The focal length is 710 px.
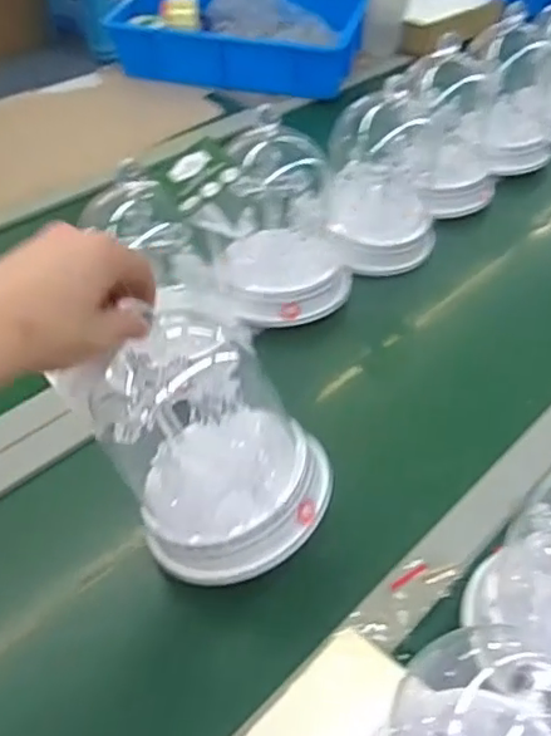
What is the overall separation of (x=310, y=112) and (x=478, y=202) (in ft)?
1.48

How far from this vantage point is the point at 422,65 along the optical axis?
3.053 feet

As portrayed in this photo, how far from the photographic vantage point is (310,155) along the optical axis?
0.79m

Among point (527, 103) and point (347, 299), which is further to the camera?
point (527, 103)

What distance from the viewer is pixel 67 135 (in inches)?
48.54

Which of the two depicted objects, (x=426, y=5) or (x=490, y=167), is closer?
(x=490, y=167)

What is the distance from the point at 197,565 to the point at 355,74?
107.9 cm

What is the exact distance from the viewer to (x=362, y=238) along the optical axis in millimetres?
890

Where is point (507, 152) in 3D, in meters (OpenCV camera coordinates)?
(0.333, -0.306, 1.004)

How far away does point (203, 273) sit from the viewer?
72.4cm

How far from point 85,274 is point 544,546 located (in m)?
0.35

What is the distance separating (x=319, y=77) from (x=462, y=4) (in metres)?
0.38

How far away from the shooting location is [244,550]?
0.53m

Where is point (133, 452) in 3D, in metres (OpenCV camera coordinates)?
(-0.109, 0.068, 0.576)

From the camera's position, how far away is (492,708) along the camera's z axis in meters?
0.42

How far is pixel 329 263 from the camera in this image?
817 mm

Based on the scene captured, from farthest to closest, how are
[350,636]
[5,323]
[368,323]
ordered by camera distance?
1. [368,323]
2. [350,636]
3. [5,323]

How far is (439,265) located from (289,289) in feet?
0.91

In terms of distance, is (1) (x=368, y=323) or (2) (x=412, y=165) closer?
(2) (x=412, y=165)

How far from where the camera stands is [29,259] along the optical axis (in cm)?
39.4

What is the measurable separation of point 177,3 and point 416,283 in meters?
0.74

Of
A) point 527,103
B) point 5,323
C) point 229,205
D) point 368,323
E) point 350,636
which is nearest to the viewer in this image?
point 5,323

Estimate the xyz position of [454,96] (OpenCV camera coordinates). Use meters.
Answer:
(0.243, -0.363, 0.956)
